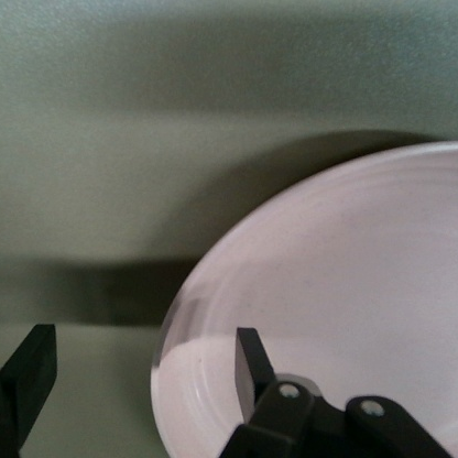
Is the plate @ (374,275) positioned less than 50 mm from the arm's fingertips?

Nope

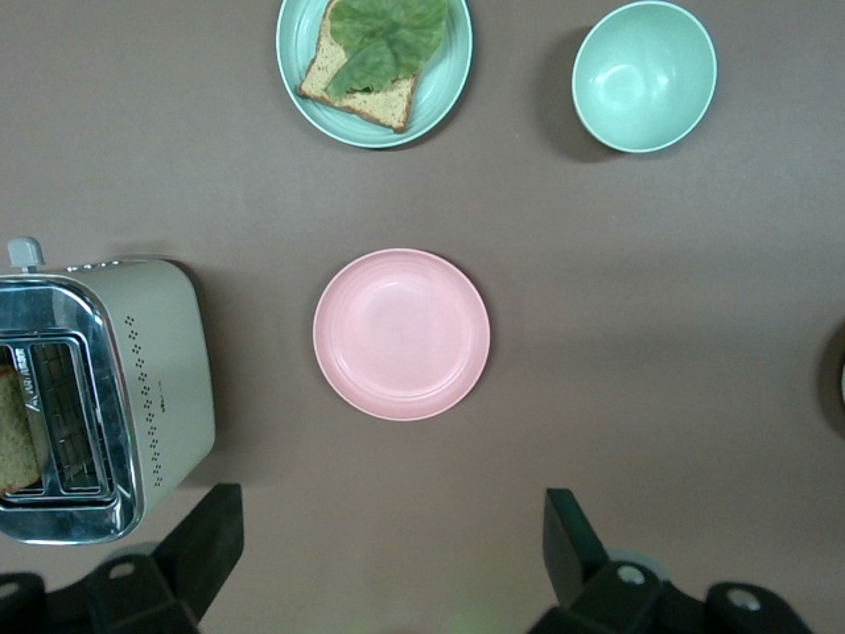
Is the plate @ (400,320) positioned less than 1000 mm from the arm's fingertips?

Yep

